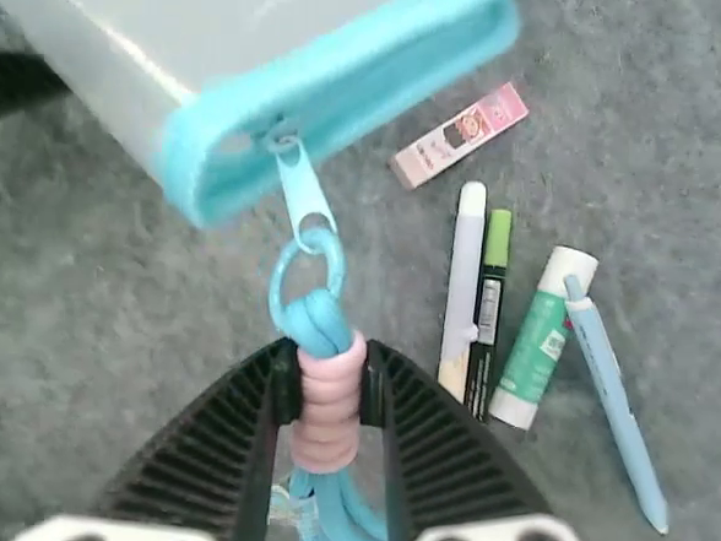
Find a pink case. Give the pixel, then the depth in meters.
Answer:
[459, 151], 0.231 meters

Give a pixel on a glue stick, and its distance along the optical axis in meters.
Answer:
(536, 336), 0.241 meters

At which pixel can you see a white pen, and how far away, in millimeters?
(462, 288), 243 millimeters

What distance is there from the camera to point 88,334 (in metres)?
0.225

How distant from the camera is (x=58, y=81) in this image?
14.4cm

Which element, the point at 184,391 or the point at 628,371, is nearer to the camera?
the point at 184,391

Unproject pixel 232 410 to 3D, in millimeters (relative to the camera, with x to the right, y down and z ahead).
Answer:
(-24, 26, 103)

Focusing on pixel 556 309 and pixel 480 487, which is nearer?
pixel 480 487

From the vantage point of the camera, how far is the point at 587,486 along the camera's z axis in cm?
26.4

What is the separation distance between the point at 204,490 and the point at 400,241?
17.0cm

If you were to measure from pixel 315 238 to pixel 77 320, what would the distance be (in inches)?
5.92

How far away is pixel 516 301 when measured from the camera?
0.833 feet

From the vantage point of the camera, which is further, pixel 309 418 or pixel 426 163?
pixel 426 163

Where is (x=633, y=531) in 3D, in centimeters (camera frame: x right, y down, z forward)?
(13.4, 12.8, 27.0)

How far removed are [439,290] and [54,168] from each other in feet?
0.542

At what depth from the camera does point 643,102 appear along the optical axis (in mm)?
261

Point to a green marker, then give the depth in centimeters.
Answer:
(492, 295), 24.6 centimeters

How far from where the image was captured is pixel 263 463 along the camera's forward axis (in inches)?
3.87

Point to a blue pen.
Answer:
(614, 405)

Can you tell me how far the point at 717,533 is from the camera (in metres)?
0.278

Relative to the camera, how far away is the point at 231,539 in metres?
0.077

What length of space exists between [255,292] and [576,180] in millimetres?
155
